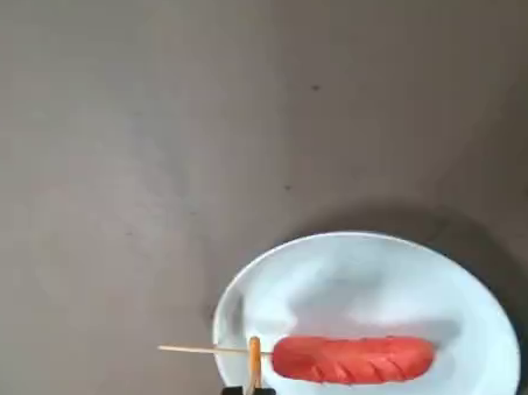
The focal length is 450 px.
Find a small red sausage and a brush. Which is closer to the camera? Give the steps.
Small red sausage: at (353, 358), depth ~ 26.5 cm
Brush: at (253, 372), depth ~ 17.8 cm
Comparison: 17.8 < 26.5
Closer to the camera: brush
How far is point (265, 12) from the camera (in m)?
0.215
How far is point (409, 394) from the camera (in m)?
0.296
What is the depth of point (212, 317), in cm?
31.5
